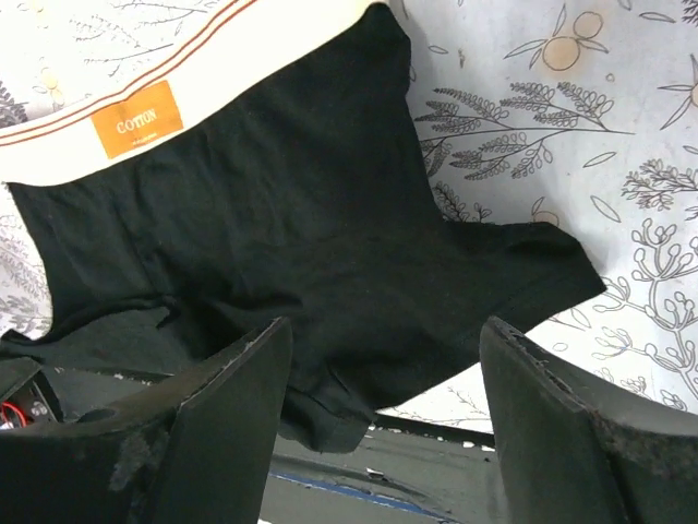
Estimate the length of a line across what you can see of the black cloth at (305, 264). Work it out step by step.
Actual size ≈ 16.3 cm
Opposite edges: (211, 115), (394, 405)
Apparent size = √((394 − 211)² + (405 − 115)²) = 343 px
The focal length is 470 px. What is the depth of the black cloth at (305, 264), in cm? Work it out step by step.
Depth = focal length × actual size / apparent size = 470 × 16.3 / 343 = 22.3 cm
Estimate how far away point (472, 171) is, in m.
0.19
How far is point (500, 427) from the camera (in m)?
0.12
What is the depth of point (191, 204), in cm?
24.1
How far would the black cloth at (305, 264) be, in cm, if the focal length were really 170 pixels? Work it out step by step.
Depth = focal length × actual size / apparent size = 170 × 16.3 / 343 = 8.1 cm
